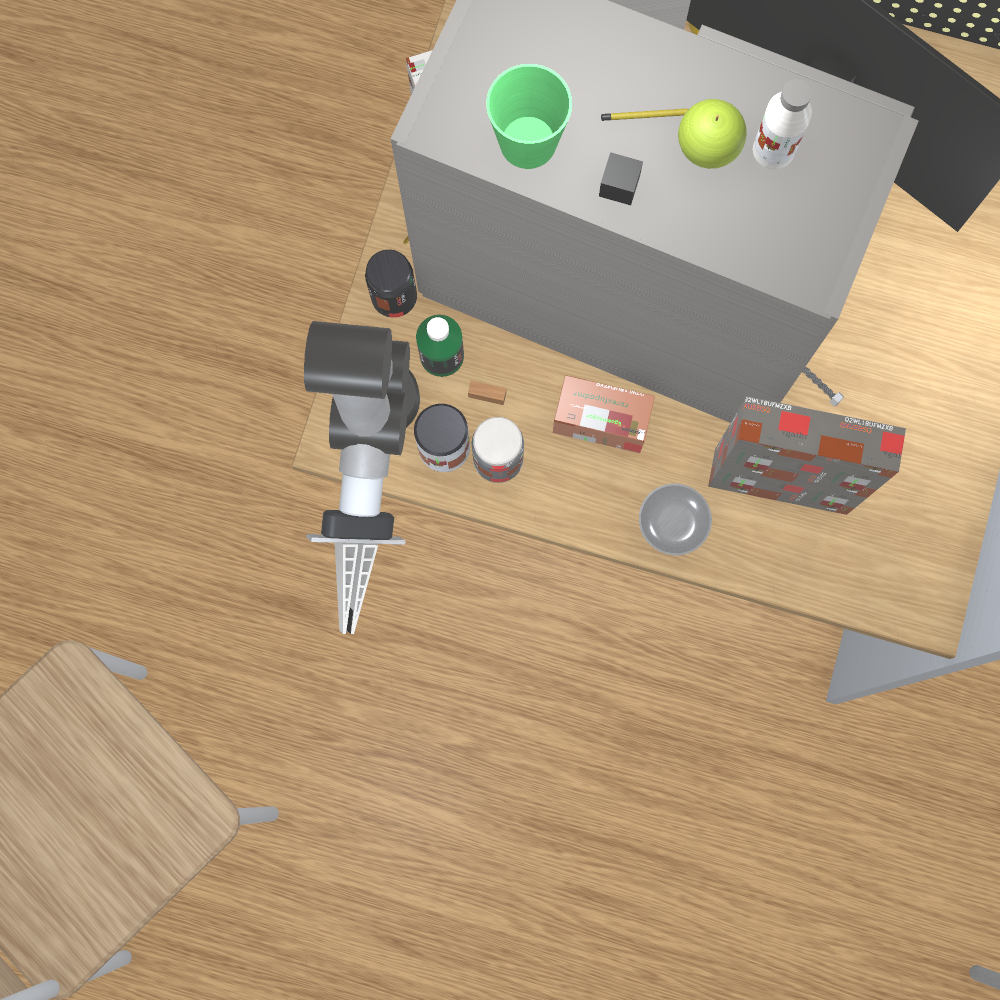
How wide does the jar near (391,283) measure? 0.2 ft
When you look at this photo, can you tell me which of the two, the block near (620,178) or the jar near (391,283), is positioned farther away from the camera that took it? the jar
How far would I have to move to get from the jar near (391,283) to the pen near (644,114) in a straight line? 1.7 ft
